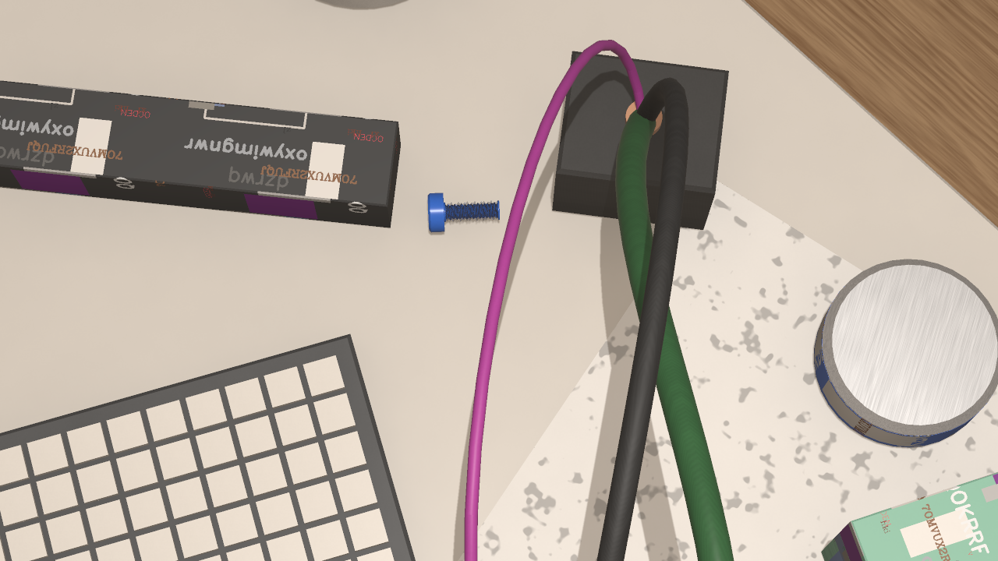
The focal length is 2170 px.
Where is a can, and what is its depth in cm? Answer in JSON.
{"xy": [907, 353], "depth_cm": 100.6}
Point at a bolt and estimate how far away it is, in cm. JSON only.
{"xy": [457, 211], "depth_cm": 104.7}
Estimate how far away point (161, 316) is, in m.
1.046
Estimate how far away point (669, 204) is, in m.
0.827
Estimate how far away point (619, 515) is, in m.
0.783
